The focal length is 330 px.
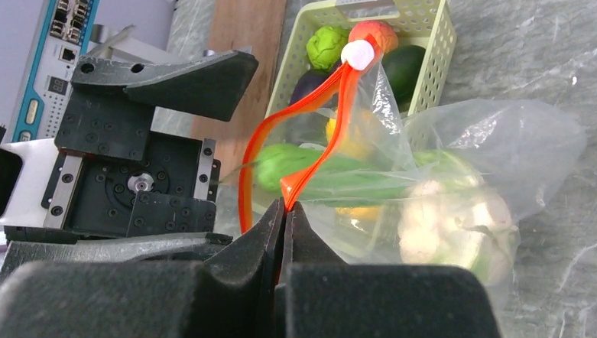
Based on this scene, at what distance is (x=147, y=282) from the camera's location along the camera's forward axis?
3.2 centimetres

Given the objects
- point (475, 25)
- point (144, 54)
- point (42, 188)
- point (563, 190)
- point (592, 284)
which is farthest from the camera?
point (144, 54)

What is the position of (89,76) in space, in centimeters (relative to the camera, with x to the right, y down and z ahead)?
(-12.8, -5.7, 20.0)

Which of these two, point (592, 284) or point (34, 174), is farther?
point (592, 284)

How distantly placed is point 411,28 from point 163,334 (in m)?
0.45

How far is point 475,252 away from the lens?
10.54 inches

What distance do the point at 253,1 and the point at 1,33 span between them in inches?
20.60

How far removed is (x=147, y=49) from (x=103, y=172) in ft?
1.25

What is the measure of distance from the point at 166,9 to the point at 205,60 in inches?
37.57

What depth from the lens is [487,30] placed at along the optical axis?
1.244 ft

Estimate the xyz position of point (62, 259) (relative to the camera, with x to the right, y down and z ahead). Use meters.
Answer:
(-0.115, 0.044, 0.161)

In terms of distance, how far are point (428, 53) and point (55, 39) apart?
39.1 cm

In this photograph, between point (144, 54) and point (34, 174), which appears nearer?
point (34, 174)

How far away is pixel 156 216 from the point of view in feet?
0.65

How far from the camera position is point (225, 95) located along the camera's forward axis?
19.8 centimetres

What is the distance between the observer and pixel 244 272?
0.07 meters

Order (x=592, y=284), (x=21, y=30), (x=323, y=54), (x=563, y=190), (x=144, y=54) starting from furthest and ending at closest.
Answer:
(x=21, y=30) → (x=144, y=54) → (x=323, y=54) → (x=563, y=190) → (x=592, y=284)

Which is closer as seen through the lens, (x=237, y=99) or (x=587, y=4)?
(x=237, y=99)

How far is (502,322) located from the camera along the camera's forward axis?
1.046 ft

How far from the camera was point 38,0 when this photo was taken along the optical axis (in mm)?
720

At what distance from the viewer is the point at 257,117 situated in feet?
1.91

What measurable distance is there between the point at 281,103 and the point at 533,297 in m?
0.37

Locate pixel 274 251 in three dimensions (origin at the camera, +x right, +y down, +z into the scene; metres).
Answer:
(-0.006, 0.022, 0.089)
